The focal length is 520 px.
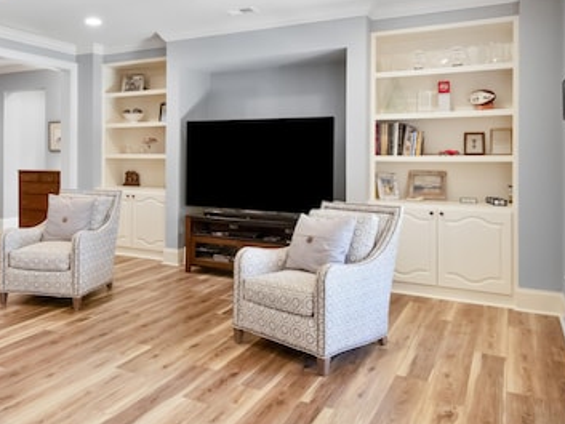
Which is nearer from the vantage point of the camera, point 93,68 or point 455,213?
point 455,213

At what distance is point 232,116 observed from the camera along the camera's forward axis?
5.60 meters

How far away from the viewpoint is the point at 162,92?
545 centimetres

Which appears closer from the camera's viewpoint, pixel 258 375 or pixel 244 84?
pixel 258 375

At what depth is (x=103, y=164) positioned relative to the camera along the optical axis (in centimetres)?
581

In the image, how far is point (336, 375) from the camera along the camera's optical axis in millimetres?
2963

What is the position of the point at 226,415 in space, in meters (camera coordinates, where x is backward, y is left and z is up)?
(-2.43, 0.27, -0.92)

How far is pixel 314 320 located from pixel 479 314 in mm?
1797

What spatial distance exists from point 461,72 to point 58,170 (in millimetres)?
5383

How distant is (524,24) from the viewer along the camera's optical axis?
408 centimetres

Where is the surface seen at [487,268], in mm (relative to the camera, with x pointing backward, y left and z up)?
(-4404, -1560, -416)

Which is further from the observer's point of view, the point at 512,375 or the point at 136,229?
the point at 136,229

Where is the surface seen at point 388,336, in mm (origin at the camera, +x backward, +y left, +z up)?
(-3624, -662, -801)

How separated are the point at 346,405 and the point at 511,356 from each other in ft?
4.25

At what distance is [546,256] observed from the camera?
420 cm

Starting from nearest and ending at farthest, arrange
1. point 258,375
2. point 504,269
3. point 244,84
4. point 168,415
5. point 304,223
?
point 168,415, point 258,375, point 304,223, point 504,269, point 244,84

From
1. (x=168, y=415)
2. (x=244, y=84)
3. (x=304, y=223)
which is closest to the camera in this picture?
(x=168, y=415)

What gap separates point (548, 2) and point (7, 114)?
6953mm

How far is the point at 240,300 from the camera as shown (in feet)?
10.7

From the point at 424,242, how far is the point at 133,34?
3496mm

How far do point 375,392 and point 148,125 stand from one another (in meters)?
3.91

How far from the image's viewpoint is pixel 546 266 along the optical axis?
4214 mm

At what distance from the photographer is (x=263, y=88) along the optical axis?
5.43m
